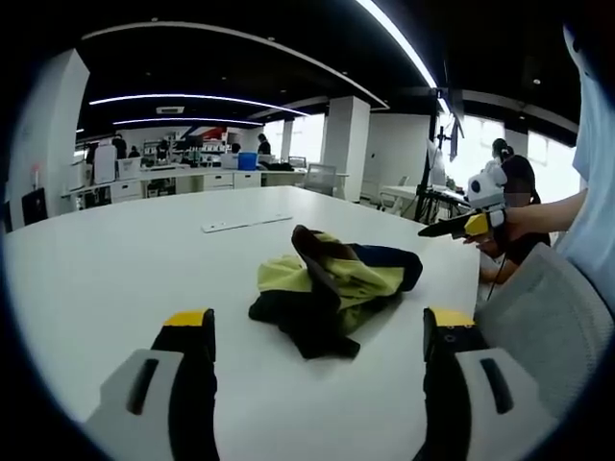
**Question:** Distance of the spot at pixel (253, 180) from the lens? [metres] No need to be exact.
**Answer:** about 2.50 metres

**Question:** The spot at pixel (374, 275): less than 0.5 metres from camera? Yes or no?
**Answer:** yes

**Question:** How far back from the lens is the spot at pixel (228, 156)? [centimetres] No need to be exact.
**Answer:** about 270 centimetres

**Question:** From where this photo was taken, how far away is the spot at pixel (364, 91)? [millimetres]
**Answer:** about 3610 millimetres

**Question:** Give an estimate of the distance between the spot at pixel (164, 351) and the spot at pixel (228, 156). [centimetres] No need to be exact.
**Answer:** about 314 centimetres

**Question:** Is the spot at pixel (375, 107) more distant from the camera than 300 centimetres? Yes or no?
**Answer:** yes

